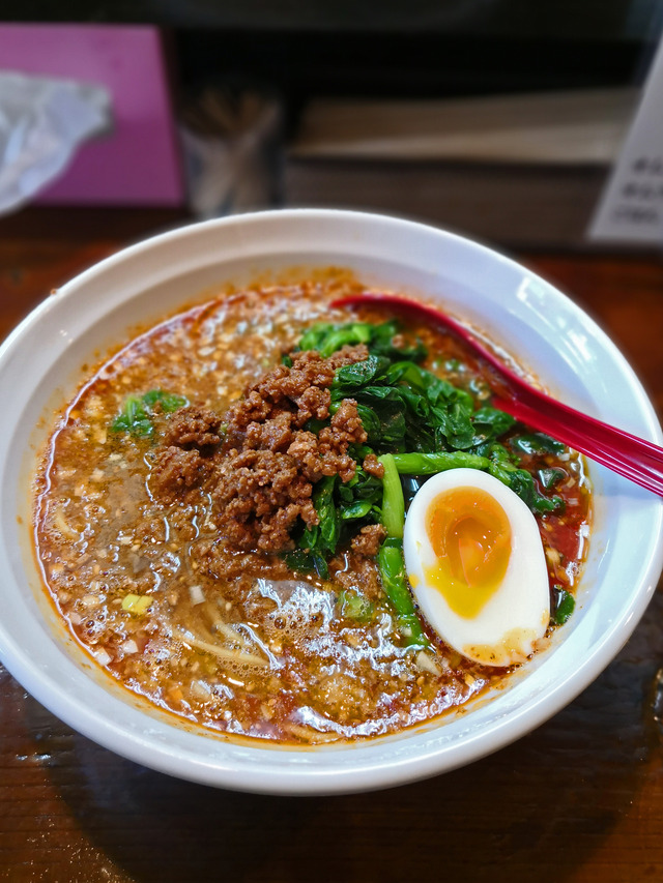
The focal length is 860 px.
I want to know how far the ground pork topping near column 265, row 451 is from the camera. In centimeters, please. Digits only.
25.2

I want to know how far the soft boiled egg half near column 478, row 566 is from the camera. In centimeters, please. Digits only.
24.2

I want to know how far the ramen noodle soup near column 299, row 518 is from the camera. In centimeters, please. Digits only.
24.8

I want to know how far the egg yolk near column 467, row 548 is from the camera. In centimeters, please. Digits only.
24.6

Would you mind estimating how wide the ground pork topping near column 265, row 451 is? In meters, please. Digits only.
0.073

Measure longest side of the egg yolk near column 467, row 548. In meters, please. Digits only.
0.037

